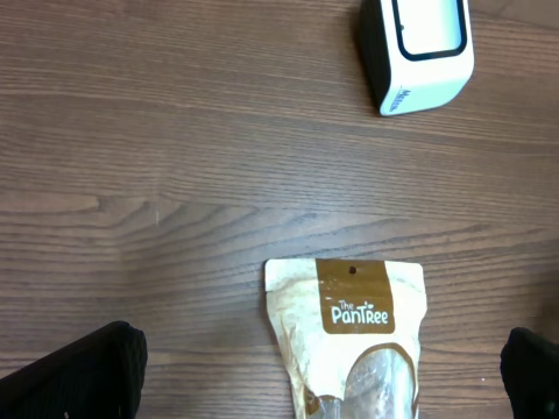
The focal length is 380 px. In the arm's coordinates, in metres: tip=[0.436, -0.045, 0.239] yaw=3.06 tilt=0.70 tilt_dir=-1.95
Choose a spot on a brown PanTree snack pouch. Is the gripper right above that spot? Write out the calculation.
Brown PanTree snack pouch: at (346, 304)
Going straight down, the gripper lands at: (250, 305)
Offset right in the picture: about 0.077 m
Offset up in the picture: about 0.002 m
Picture right, in the arm's axes = (cos(yaw), sin(yaw)) = (cos(3.06), sin(3.06)) = (-0.997, 0.082)
Picture up, in the arm's axes = (-sin(yaw), cos(yaw)) = (-0.082, -0.997)
Move = offset right * picture right + offset up * picture up = 0.077 * (-0.997, 0.082) + 0.002 * (-0.082, -0.997) = (-0.077, 0.004) m
New position = tip + move = (0.436, -0.045) + (-0.077, 0.004) = (0.359, -0.041) m
Length of the move = sqrt((-0.077)^2 + 0.004^2) = 0.077 m
Lined up (within 0.02 m)? 0.077 >= 0.02, so no
